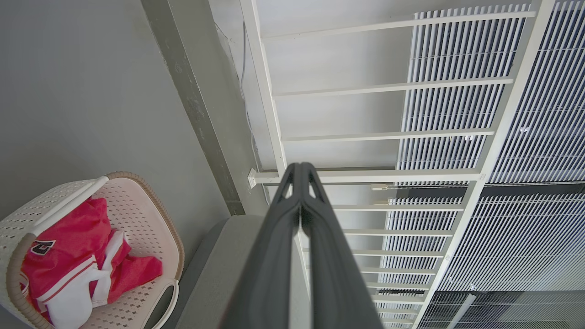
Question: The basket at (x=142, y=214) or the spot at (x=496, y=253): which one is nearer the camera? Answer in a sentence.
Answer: Of the basket at (x=142, y=214) and the spot at (x=496, y=253), nearest the camera position is the basket at (x=142, y=214).

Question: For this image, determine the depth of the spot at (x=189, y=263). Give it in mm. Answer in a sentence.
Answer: From the viewpoint of this photo, the spot at (x=189, y=263) is 672 millimeters away.

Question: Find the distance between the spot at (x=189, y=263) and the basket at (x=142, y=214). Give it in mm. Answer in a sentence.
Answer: From the spot at (x=189, y=263) to the basket at (x=142, y=214) it is 328 millimeters.

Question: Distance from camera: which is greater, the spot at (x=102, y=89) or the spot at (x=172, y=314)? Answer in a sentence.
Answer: Of the spot at (x=102, y=89) and the spot at (x=172, y=314), the one with the larger depth is the spot at (x=172, y=314).

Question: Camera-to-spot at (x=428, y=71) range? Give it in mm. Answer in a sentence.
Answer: The spot at (x=428, y=71) lies at roughly 709 millimeters from the camera.

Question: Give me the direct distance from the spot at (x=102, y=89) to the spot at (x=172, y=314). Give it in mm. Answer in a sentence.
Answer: The actual distance between the spot at (x=102, y=89) and the spot at (x=172, y=314) is close to 528 millimeters.

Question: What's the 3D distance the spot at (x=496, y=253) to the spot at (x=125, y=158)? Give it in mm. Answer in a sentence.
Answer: A straight line from the spot at (x=496, y=253) to the spot at (x=125, y=158) would be 1707 millimeters long.

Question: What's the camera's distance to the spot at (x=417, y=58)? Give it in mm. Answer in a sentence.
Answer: The image puts the spot at (x=417, y=58) at a depth of 707 millimeters.

